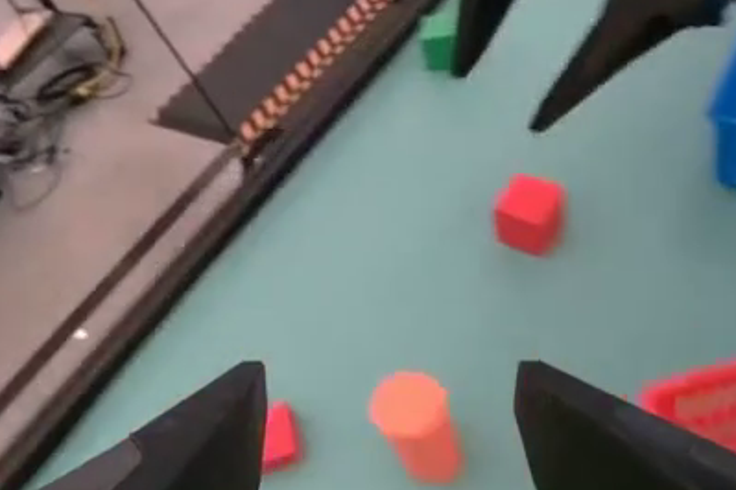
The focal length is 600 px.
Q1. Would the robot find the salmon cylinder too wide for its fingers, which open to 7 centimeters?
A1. no

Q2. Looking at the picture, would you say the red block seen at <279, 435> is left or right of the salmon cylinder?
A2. left

